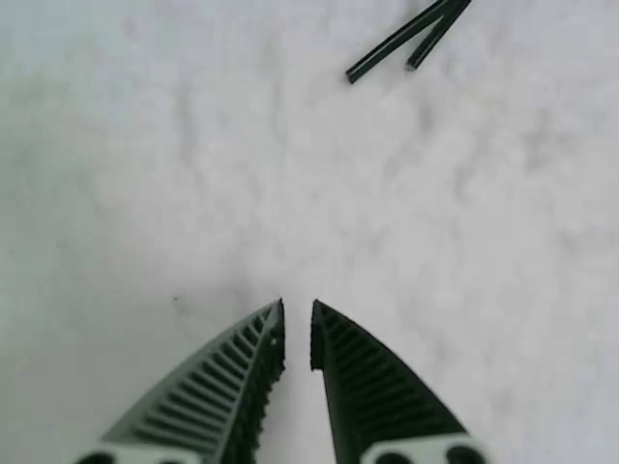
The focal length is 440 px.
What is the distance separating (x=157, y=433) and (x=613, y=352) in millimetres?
172

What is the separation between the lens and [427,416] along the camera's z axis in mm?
87

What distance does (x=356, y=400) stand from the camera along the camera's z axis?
93 millimetres

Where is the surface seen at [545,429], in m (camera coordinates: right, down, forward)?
(0.094, 0.078, 0.169)

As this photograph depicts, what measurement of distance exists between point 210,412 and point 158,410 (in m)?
0.011

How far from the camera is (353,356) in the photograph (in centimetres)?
10.5

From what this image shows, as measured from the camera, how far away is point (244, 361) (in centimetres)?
10.4

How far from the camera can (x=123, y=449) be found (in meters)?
0.076

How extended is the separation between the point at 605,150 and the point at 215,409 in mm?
176

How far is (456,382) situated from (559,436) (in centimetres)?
4.5

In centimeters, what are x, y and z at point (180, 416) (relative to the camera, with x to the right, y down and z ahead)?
(-2.4, 3.8, 8.7)

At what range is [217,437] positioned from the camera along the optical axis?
0.082 metres

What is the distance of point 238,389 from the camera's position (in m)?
0.096

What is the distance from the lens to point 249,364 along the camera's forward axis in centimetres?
10.2

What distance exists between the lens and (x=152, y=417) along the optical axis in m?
0.086

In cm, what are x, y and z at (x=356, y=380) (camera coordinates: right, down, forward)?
(1.3, 3.4, 9.8)

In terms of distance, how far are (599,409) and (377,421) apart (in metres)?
0.133
